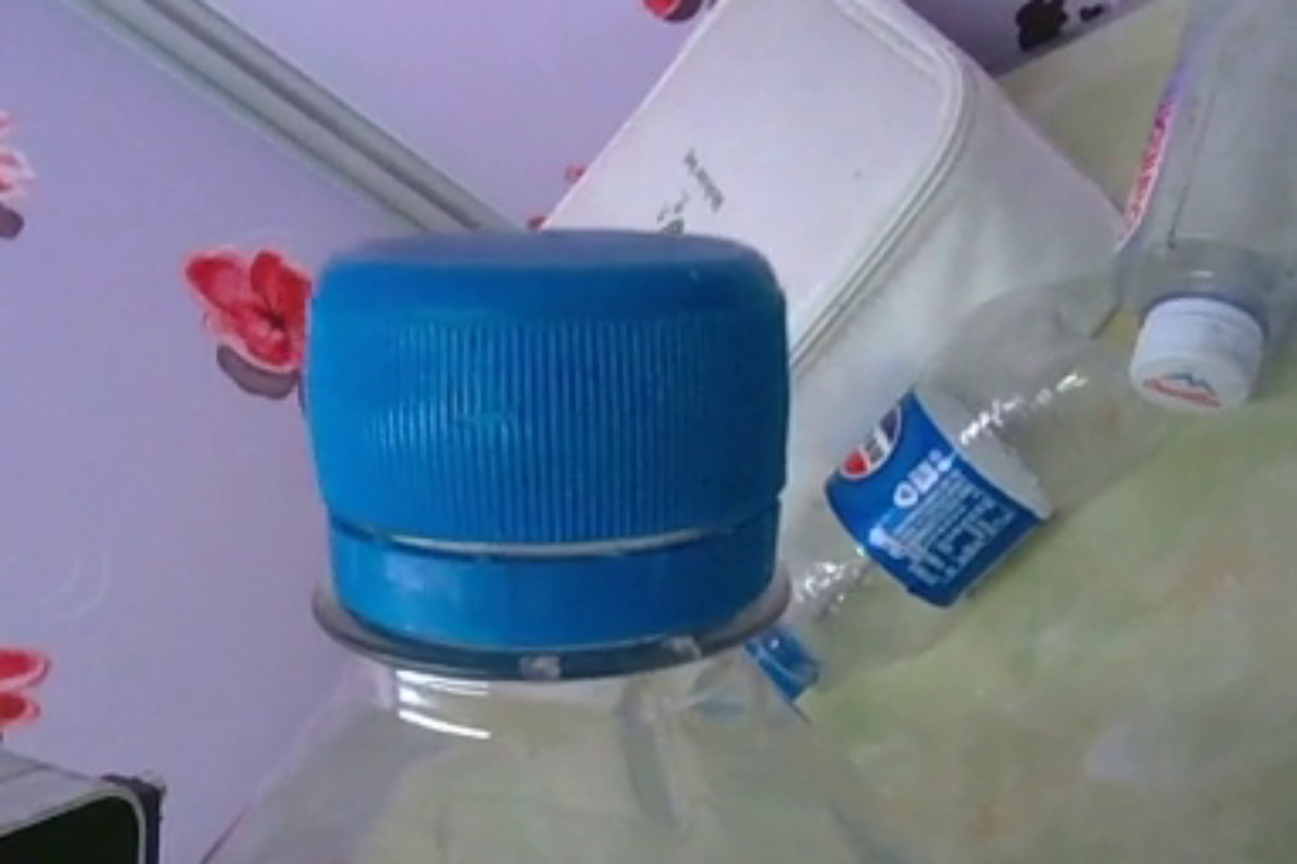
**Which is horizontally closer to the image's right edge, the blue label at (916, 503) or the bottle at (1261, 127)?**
the bottle

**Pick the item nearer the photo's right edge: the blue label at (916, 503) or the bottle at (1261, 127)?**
the bottle

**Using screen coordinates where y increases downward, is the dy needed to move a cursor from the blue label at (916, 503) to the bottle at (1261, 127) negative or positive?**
negative

